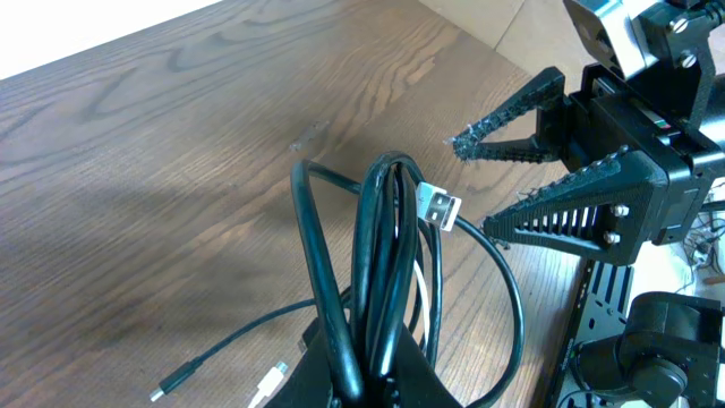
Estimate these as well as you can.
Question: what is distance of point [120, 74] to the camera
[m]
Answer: It's about 0.495 m away.

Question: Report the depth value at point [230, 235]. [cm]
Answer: Close to 41.8 cm.

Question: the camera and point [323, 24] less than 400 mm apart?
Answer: nope

